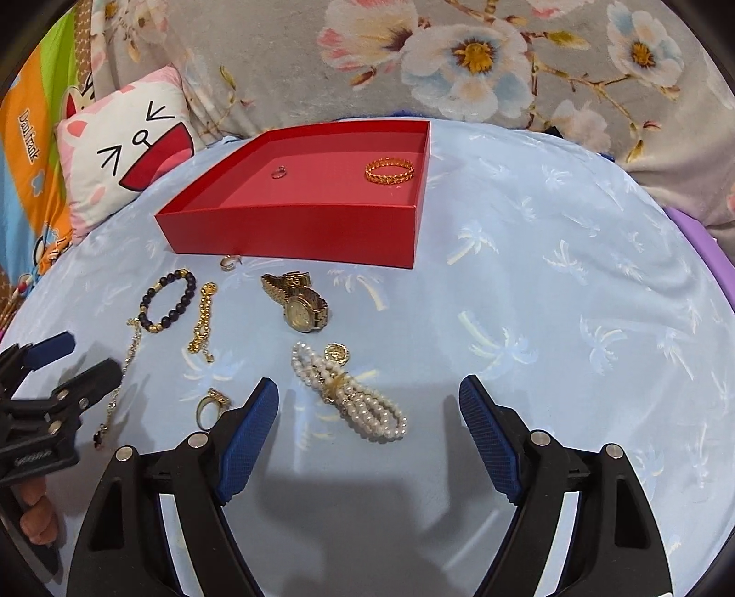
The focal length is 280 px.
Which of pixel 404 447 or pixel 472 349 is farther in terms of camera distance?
pixel 472 349

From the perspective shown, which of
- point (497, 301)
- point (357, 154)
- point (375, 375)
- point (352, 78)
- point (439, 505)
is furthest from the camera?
point (352, 78)

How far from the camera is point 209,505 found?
0.151 feet

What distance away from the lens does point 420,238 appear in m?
0.22

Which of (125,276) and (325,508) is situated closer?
(325,508)

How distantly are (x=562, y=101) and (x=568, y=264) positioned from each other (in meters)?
0.37

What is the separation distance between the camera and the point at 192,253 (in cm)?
23.5

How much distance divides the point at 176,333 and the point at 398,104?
50.0 centimetres

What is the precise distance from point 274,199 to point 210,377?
8.44 inches

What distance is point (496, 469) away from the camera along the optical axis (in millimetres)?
72

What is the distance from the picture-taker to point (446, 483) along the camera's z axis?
0.10m

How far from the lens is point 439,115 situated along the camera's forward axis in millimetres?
416

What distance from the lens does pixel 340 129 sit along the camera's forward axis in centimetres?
33.5

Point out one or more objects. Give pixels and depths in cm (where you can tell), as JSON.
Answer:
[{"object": "pearl bracelet", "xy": [354, 397]}, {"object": "gold watch", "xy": [299, 301], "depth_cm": 16.0}, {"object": "red tray", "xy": [294, 230], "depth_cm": 19.0}]

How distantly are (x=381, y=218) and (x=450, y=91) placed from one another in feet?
1.30

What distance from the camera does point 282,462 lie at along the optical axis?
11.4 centimetres

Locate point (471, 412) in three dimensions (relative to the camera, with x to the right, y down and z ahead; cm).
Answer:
(3.9, 4.0, 9.9)

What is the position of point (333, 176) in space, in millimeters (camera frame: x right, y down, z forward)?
(-42, -156, 308)
